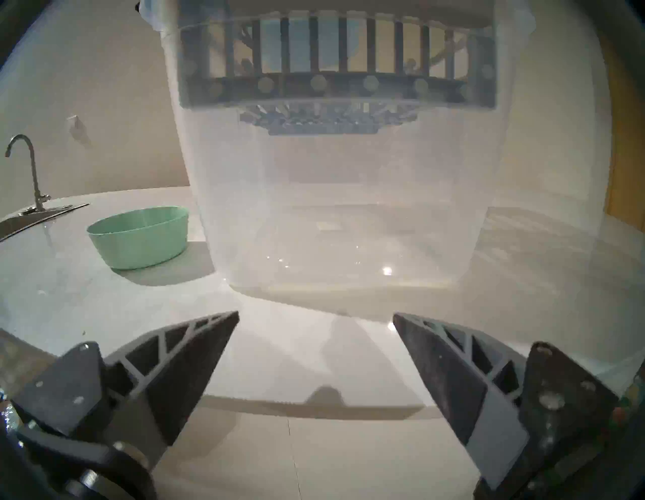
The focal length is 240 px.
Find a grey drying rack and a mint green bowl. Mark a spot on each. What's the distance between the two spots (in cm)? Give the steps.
Grey drying rack: at (334, 88), depth ~ 14.4 cm
Mint green bowl: at (139, 237), depth ~ 22.8 cm
Gap across the image ~ 20.8 cm
Depth gap = 22.8 - 14.4 = 8.4 cm
Straight-line distance = sqrt(gap across the image**2 + depth gap**2) = sqrt(20.8**2 + 8.4**2) = 22.4 cm
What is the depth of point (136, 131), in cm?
107.4
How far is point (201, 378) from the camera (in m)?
0.081
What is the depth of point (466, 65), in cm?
13.6
